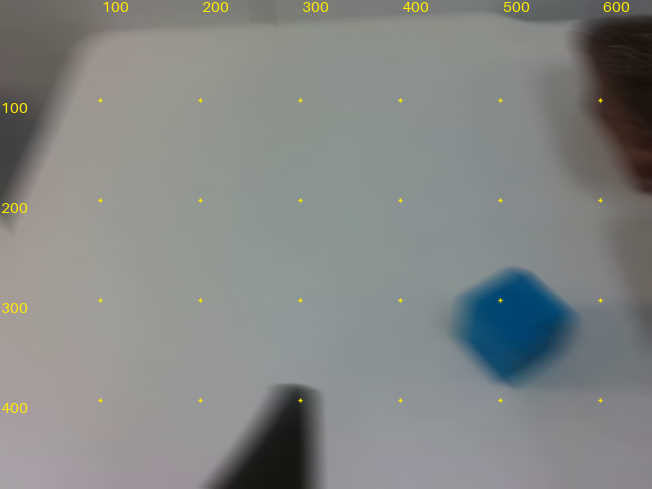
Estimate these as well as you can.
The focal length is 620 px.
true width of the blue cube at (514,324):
6.6 cm.
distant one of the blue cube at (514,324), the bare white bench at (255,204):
The bare white bench.
